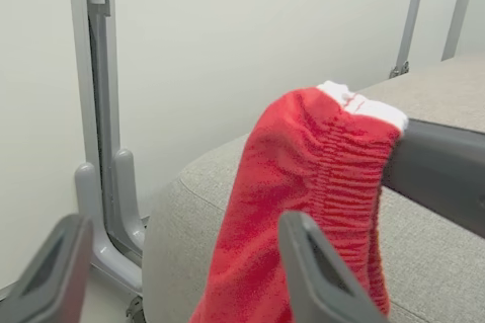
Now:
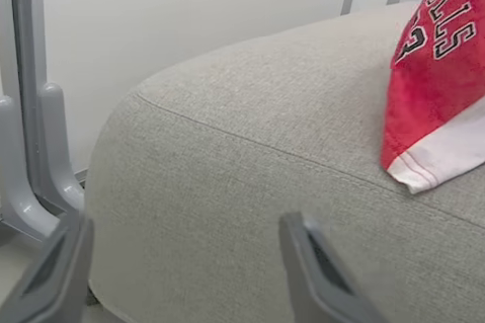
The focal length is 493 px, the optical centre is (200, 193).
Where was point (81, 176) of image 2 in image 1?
[145, 221]
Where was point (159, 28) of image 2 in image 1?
[216, 95]
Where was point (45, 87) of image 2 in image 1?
[118, 153]
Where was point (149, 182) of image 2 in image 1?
[185, 251]
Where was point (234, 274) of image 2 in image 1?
out of view
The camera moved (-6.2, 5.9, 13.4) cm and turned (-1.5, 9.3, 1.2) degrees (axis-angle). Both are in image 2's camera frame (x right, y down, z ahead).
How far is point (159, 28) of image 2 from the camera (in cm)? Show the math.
Match in image 1: (216, 95)
Lens distortion: small
With the camera's turn undone = (216, 95) rotated by (1.5, -9.3, -1.2) degrees = (133, 81)
Disparity in y = 81 − 28 = 53 px
Pixels from centre = 81 − 193 = -112 px
Depth = (focal length × move down − pixels from centre × move ahead) ÷ disparity = (493 × 5.9 − (-112) × 13.4) ÷ 53 = (2908.7 − (-1500.8)) ÷ 53 = 4409.5 ÷ 53 = 83.2 cm
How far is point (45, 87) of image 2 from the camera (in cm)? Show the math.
Match in image 1: (118, 153)
Lens distortion: small
With the camera's turn undone = (118, 153) rotated by (1.5, -9.3, -1.2) degrees = (31, 141)
Disparity in y = 141 − 87 = 54 px
Pixels from centre = 141 − 193 = -52 px
Depth = (focal length × move down − pixels from centre × move ahead) ÷ disparity = (493 × 5.9 − (-52) × 13.4) ÷ 54 = (2908.7 − (-696.8)) ÷ 54 = 3605.5 ÷ 54 = 66.8 cm
